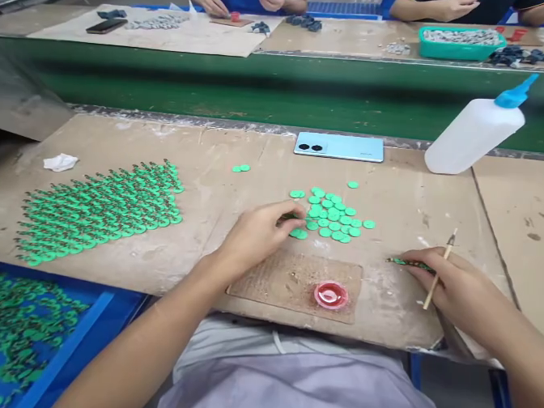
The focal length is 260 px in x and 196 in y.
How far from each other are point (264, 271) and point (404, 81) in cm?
67.1

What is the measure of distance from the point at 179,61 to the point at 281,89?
13.33 inches

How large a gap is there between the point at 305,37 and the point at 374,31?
0.787 ft

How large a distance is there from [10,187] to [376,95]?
775mm

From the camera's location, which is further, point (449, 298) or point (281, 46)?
point (281, 46)

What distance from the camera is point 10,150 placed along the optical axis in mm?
500

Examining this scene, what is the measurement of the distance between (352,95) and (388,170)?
28.9 cm

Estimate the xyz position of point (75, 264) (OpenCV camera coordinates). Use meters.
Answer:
(-0.277, 0.112, 0.381)

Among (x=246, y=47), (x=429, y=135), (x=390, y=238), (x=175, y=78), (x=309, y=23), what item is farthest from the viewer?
(x=309, y=23)

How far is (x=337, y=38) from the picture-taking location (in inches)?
29.63

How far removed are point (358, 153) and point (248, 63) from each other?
499mm

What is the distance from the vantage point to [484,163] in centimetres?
44.8

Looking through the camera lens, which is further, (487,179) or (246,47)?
(246,47)

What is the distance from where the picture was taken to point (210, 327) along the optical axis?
49.7 cm

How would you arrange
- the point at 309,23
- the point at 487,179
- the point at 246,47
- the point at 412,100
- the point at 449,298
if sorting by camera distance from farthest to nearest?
the point at 309,23 > the point at 246,47 > the point at 412,100 > the point at 487,179 > the point at 449,298

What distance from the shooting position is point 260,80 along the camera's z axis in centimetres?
61.5

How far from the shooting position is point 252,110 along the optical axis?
546 millimetres

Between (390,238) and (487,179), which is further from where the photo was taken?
(487,179)

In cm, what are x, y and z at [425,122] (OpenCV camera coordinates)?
(32.2, -22.7, 51.5)

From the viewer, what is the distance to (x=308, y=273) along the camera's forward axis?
0.354 meters

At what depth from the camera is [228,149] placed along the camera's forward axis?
0.479 metres

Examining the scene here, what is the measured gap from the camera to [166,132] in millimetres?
517

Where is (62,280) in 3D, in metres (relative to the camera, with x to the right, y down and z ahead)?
(-0.451, 0.216, 0.583)
